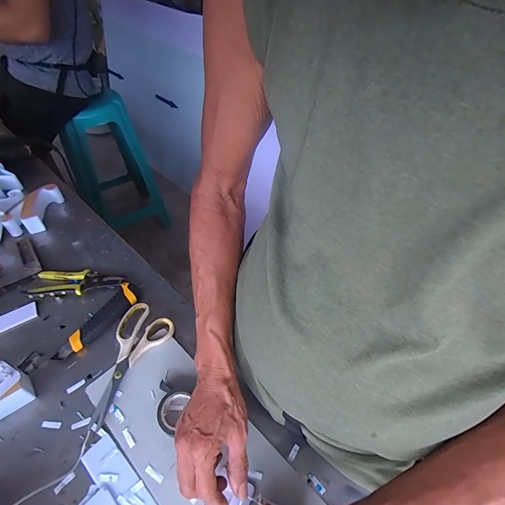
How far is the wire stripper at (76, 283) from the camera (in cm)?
55.6
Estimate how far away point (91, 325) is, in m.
0.497
